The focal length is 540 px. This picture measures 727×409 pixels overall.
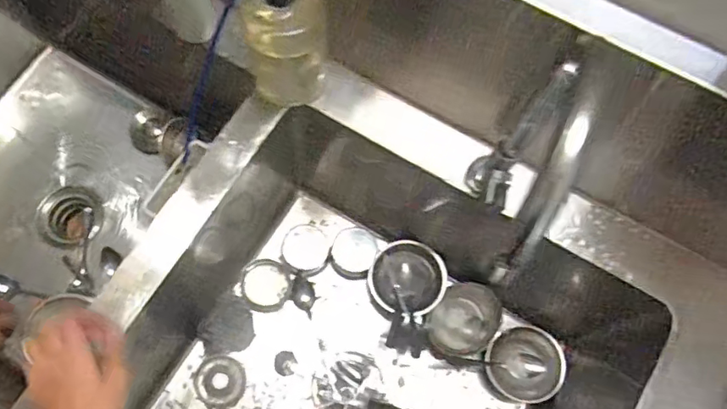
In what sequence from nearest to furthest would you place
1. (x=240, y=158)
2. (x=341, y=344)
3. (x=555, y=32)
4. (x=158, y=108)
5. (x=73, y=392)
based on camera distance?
1. (x=73, y=392)
2. (x=240, y=158)
3. (x=555, y=32)
4. (x=341, y=344)
5. (x=158, y=108)

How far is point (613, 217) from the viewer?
2.282 feet

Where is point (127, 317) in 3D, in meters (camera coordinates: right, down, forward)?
(-0.265, 0.127, 0.571)

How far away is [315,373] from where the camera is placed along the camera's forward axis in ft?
2.721

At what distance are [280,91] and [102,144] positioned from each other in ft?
1.570

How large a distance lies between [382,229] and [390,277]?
0.091 m

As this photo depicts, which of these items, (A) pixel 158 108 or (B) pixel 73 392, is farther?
(A) pixel 158 108

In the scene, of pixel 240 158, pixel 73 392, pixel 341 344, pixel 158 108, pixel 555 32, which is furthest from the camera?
pixel 158 108

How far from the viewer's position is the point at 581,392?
2.619 ft

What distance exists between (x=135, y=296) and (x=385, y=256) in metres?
0.412

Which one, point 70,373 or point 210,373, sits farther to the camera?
point 210,373

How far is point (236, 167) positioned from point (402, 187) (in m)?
0.333

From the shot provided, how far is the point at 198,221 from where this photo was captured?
2.010 ft

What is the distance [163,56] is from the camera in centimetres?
91.3

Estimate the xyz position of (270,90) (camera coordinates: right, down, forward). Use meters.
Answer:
(-0.116, -0.140, 0.669)

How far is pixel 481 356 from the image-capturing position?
2.700 ft

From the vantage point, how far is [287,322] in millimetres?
853

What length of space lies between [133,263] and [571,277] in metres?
0.675

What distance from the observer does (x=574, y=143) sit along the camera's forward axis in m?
0.326

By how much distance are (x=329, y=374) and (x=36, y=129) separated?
2.344 feet

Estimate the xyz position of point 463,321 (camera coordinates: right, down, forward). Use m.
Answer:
(0.160, 0.189, 0.875)

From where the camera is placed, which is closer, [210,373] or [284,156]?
[210,373]

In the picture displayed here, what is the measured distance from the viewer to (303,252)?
874mm
